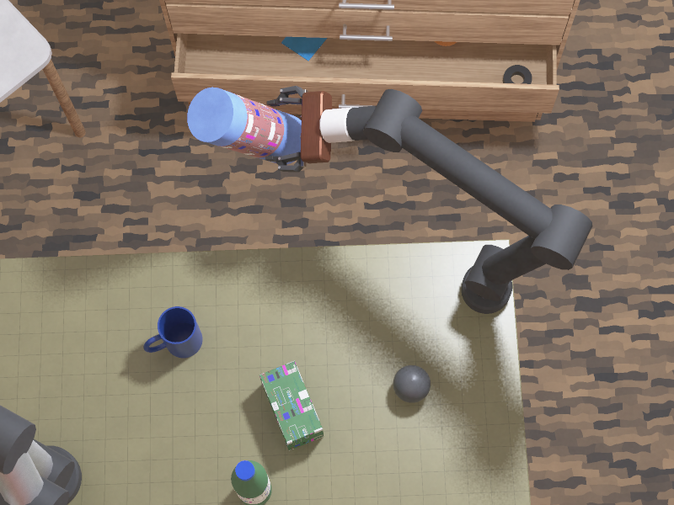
The bottle at pixel (243,124) lies at roughly 2.14 metres from the camera.
Seen from the camera, the mug at pixel (177,333) lies at a depth of 2.45 metres.
The z-distance from the camera to the ball at pixel (411,384) is 2.35 metres.
Measured in 3D, the distance from the surface at (173,213) to the mug at pixel (177,333) is 1.00 metres.
Of the box at pixel (291,406) and the surface at (650,445), the one sitting further away is the surface at (650,445).
Checking the surface at (156,347) against the surface at (601,199), the farther from the camera turns out to be the surface at (601,199).
The camera sees the surface at (195,243) at a depth of 3.39 metres.
